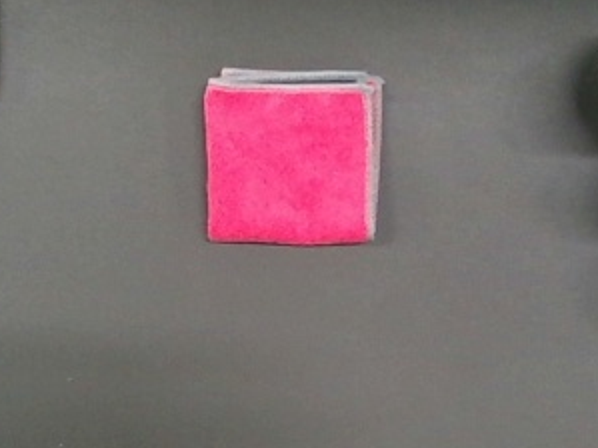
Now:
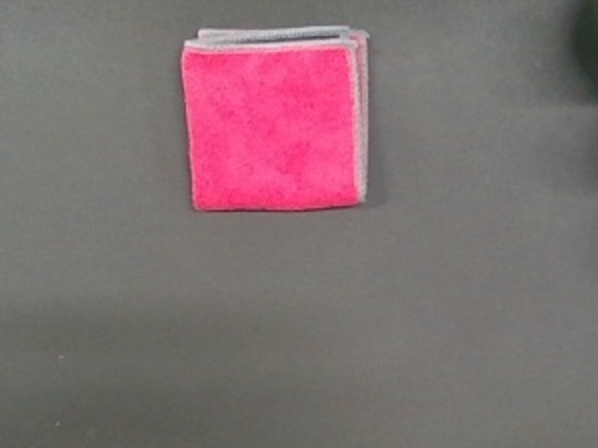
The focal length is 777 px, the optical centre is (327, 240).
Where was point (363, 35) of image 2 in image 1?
[378, 80]
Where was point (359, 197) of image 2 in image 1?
[368, 234]
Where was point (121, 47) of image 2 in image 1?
[145, 81]
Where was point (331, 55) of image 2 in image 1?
[348, 98]
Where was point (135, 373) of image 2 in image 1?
[141, 397]
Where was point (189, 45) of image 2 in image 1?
[212, 82]
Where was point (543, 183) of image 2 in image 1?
[543, 228]
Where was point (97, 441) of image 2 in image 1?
out of view
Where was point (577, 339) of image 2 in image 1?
[571, 379]
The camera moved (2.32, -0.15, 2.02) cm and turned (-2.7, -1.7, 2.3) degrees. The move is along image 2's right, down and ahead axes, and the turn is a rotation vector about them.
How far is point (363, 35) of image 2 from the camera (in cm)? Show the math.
Same point in image 1: (378, 80)
Lens distortion: small
Without the rotation = (378, 80) rotated by (2.7, 1.7, -2.3) degrees = (395, 39)
Parallax in x = 395 - 363 = 32 px
Pixels from centre = 395 - 327 = 68 px
Depth = (focal length * move right - pixels from centre * move ahead) / parallax = (777 * 2.32 - 68 * 2.02) / 32 = (1802.64 - 137.36) / 32 = 1665.28 / 32 = 52.0 cm
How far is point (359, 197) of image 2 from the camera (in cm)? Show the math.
Same point in image 1: (368, 234)
Lens distortion: small
Without the rotation = (368, 234) rotated by (2.7, 1.7, -2.3) degrees = (390, 195)
Parallax in x = 390 - 359 = 31 px
Pixels from centre = 390 - 327 = 63 px
Depth = (focal length * move right - pixels from centre * move ahead) / parallax = (777 * 2.32 - 63 * 2.02) / 31 = (1802.64 - 127.26) / 31 = 1675.38 / 31 = 54.0 cm
